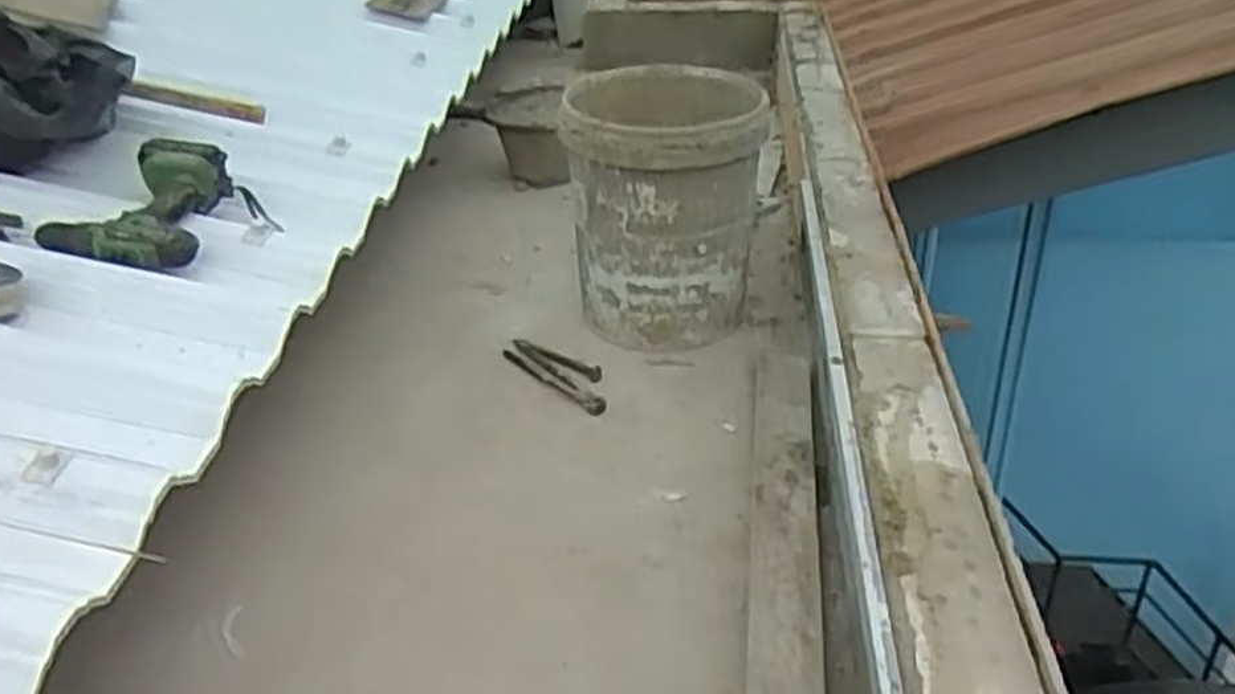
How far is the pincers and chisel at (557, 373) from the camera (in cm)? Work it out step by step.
Edges: (511, 341), (607, 403)
Physical size ≈ 17.1 cm
Size in pixels = √((607 - 511)² + (403 - 341)²) = 114 px
Focal length ≈ 1020 px
Depth = focal length · physical size / size in pixels = 1020 · 17.1 / 114 = 153.0 cm
